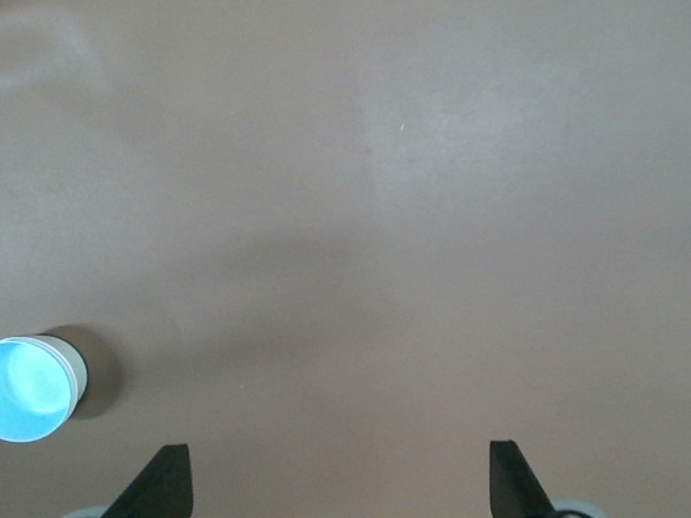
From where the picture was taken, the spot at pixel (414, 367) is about 638 mm away.
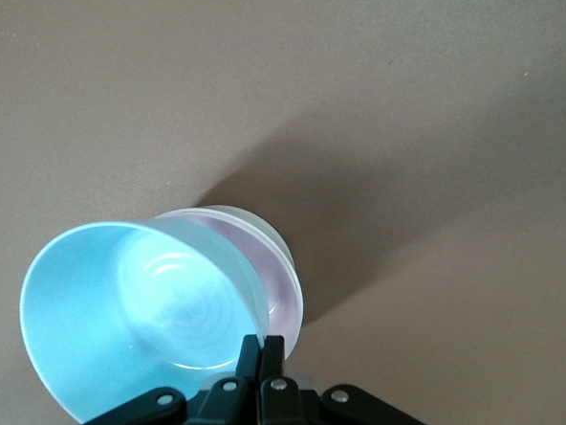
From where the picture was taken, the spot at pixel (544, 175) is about 224 mm away.
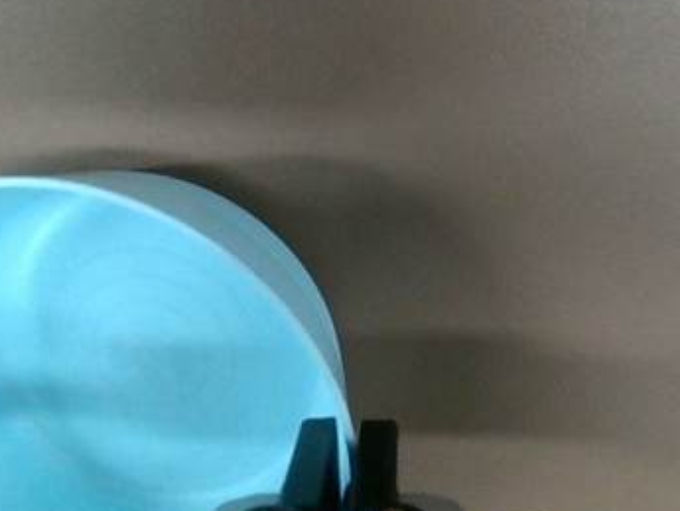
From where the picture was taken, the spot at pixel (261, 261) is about 156 mm away.
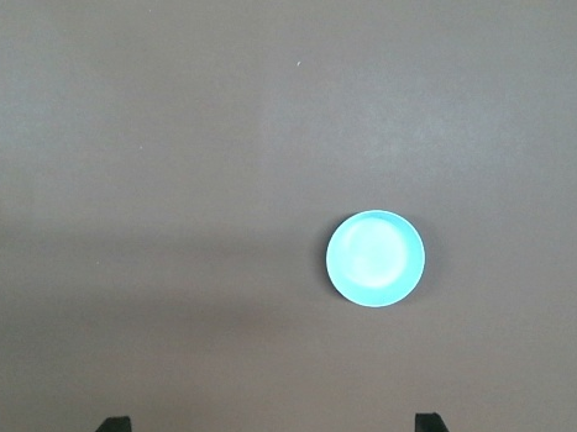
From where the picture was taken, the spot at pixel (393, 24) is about 604 mm away.
